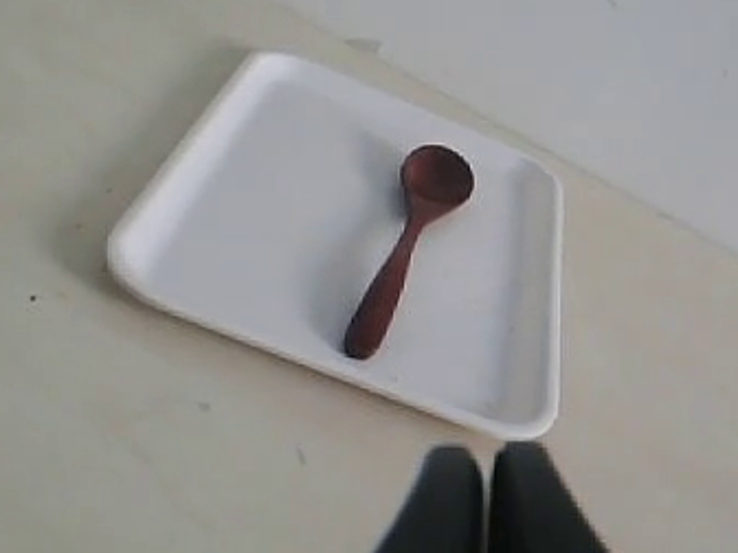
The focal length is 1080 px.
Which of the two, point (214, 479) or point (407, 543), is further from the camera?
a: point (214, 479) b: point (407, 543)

a: point (214, 479)

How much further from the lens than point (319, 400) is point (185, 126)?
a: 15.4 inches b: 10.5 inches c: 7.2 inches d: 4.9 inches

d: 4.9 inches

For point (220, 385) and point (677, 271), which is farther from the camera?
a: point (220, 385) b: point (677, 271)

b: point (677, 271)

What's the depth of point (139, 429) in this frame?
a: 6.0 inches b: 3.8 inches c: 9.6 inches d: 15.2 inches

d: 15.2 inches

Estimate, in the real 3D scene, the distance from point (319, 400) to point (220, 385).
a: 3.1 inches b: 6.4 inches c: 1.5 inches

c: 1.5 inches

